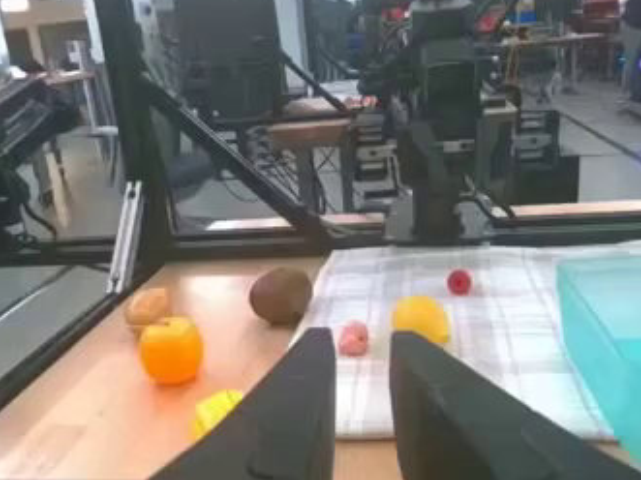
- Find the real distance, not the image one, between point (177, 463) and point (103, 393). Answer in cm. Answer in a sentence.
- Point (103, 393) lies at a distance from point (177, 463) of about 47.8cm.
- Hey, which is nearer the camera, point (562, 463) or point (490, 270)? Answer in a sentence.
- Between point (490, 270) and point (562, 463), the nearer to the camera turns out to be point (562, 463).
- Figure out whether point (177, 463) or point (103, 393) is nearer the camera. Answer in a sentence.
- Between point (103, 393) and point (177, 463), the one that comes first in depth is point (177, 463).
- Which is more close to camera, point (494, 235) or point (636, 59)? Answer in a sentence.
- Between point (494, 235) and point (636, 59), the one more in the foreground is point (494, 235).
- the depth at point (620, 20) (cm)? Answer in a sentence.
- The camera is separated from point (620, 20) by 486.8cm.
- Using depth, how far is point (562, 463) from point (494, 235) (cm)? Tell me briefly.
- Straight-line distance, point (562, 463) to point (494, 235): 69.9cm.
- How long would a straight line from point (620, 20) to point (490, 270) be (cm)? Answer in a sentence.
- A string stretched from point (620, 20) to point (490, 270) would measure 498.5cm.
